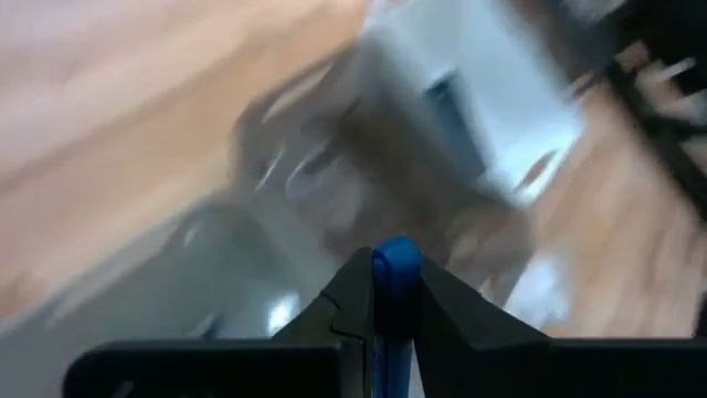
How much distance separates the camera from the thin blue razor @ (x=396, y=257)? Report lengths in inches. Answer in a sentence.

The distance from the camera to the thin blue razor @ (x=396, y=257) is 3.6 in.

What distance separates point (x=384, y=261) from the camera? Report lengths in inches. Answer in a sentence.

Measured from the camera, point (x=384, y=261) is 3.6 in away.

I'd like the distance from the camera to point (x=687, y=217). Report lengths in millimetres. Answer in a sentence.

Point (x=687, y=217) has a depth from the camera of 545 mm.

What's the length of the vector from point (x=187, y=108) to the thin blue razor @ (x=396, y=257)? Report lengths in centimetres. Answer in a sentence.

Measured in 3D, the distance from point (x=187, y=108) to the thin blue razor @ (x=396, y=257) is 22.5 cm.

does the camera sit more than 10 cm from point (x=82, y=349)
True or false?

true

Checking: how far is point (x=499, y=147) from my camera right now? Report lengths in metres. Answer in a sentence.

The distance between the lens and point (x=499, y=147) is 0.385 m.

